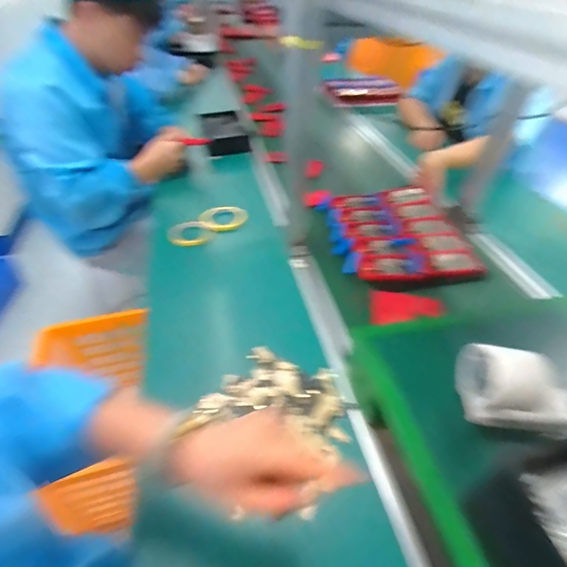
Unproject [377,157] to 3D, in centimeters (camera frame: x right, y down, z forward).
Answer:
(44.3, -59.2, 167.5)

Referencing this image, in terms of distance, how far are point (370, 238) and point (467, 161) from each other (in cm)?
36.5

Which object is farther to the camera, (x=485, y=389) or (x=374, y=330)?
(x=374, y=330)

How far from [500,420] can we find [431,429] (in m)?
0.08

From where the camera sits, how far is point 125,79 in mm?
936

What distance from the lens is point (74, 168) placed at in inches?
34.43

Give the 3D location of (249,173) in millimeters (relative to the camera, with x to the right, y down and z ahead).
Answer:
(-114, -369, 1188)

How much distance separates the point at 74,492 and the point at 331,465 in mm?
667

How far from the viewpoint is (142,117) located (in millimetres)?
1097

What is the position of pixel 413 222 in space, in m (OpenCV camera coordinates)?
(0.304, -0.143, 0.829)

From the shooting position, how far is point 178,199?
1.10 metres

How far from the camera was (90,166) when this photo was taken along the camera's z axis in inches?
35.03

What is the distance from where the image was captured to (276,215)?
0.83 m

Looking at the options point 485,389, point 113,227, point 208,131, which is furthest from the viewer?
point 208,131

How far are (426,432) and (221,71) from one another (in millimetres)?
1784

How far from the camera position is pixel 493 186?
2.961 feet

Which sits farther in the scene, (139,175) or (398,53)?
(398,53)

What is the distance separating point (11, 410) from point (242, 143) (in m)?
1.00

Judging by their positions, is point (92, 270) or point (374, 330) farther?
point (92, 270)

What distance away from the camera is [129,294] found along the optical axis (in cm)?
131.9

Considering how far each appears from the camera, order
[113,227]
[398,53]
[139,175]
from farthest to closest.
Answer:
[398,53] → [113,227] → [139,175]

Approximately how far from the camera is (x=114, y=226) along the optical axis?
1033 mm

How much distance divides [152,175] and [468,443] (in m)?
0.93
